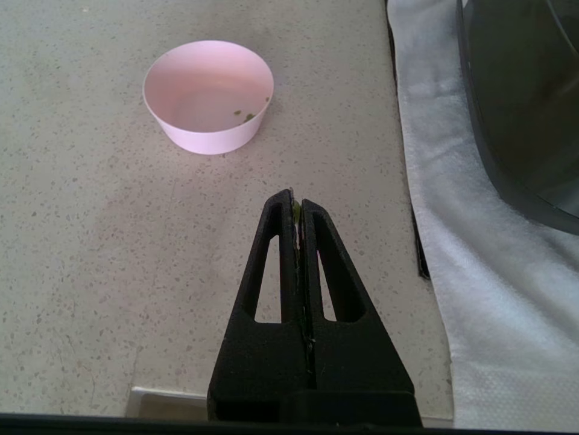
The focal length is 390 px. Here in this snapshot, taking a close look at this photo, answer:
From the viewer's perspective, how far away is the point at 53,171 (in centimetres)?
34.5

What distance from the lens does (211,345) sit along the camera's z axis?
282mm

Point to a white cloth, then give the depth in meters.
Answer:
[500,301], 0.313 meters

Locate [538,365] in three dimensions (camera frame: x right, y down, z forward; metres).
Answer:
(0.176, 0.105, 0.291)

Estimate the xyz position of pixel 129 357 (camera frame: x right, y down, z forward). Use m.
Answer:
(-0.116, 0.102, 0.273)

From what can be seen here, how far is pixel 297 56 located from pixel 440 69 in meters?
0.154

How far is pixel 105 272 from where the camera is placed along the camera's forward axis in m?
0.303

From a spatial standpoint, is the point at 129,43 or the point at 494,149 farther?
the point at 129,43

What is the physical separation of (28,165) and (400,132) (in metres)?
0.360

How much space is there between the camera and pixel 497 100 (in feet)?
0.991

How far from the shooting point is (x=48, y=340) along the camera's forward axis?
0.274 metres

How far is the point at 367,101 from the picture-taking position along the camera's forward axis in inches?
16.55

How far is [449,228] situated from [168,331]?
0.246m

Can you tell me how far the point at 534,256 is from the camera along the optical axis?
33.6 centimetres

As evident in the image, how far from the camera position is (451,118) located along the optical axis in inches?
15.87

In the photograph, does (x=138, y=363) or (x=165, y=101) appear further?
(x=165, y=101)

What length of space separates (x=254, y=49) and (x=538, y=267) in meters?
0.356

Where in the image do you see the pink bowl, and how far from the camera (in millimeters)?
(208, 96), 406 millimeters
